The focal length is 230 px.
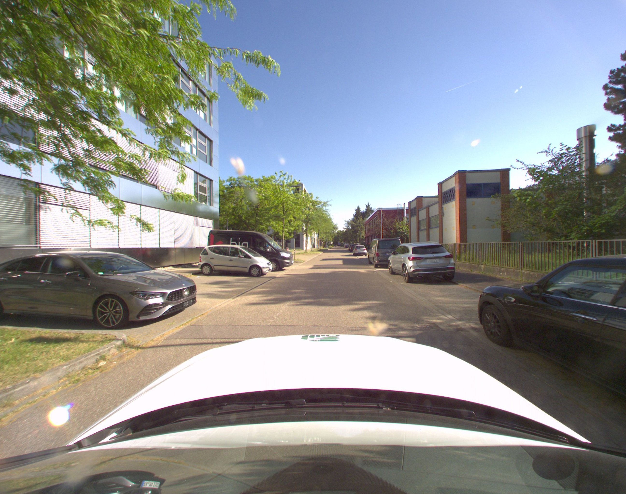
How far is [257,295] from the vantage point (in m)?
7.35

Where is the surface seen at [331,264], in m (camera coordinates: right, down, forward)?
(1.08, 1.43, 17.46)

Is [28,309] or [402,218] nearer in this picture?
[28,309]

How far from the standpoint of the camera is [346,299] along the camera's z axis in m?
6.49

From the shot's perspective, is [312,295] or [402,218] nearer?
[312,295]

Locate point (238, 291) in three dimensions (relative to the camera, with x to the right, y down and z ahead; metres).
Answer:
(-2.77, 1.56, 8.19)

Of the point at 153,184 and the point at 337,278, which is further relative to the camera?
the point at 337,278

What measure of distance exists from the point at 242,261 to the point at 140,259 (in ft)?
19.4

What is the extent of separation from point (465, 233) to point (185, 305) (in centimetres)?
1684

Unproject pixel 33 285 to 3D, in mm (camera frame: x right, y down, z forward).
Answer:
(-5575, 775, 4603)

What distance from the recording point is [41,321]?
4734 mm

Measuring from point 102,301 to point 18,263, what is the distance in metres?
2.23

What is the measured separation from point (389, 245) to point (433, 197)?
41.2 feet

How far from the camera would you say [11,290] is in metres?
4.73

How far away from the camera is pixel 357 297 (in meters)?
6.74

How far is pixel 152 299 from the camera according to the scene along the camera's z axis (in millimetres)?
4587

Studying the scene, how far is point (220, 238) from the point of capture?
14635 millimetres

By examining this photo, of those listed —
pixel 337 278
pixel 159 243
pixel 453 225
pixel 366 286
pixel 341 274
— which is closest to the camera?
pixel 366 286

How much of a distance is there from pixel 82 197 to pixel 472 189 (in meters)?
21.1

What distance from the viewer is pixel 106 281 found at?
15.2 feet

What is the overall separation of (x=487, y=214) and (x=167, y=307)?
18555 millimetres

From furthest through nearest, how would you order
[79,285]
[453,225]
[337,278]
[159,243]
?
[453,225] > [159,243] > [337,278] > [79,285]

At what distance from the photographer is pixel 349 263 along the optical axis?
1903 centimetres
